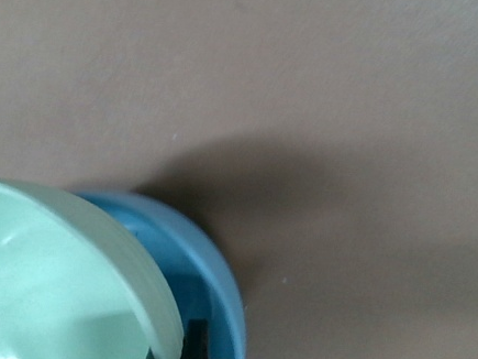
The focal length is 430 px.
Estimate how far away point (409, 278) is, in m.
0.189
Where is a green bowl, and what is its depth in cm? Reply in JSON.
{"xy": [0, 296], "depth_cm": 18.1}
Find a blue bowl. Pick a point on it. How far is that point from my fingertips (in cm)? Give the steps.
Where the fingertips would meet: at (182, 343), depth ≈ 16.4 cm
Blue bowl: at (209, 275), depth ≈ 17.5 cm
Ahead = object depth - fingertip depth = 17.5 - 16.4 = 1.1 cm
Right of the fingertips ≈ 1.0 cm
Down from the fingertips ≈ -2.4 cm
Distance = √(ahead² + right² + down²) = √(1.1² + 1.0² + (-2.4)²) = 2.8 cm
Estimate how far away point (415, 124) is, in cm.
17.5
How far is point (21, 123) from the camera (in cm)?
23.7
